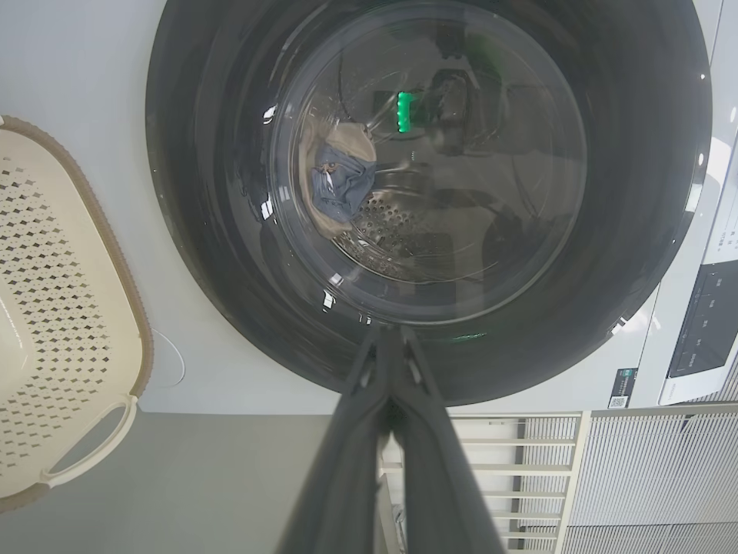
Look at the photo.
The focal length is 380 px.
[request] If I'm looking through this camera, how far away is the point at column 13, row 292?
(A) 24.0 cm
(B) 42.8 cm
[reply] (B) 42.8 cm
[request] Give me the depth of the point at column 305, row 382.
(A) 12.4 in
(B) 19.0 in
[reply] (B) 19.0 in
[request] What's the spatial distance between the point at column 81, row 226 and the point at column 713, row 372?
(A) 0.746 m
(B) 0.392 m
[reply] (A) 0.746 m
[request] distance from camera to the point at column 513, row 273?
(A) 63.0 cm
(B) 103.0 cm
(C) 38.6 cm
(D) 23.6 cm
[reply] (C) 38.6 cm
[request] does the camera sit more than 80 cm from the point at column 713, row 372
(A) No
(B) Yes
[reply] (A) No
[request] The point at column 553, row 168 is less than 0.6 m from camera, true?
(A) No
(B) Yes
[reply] (B) Yes
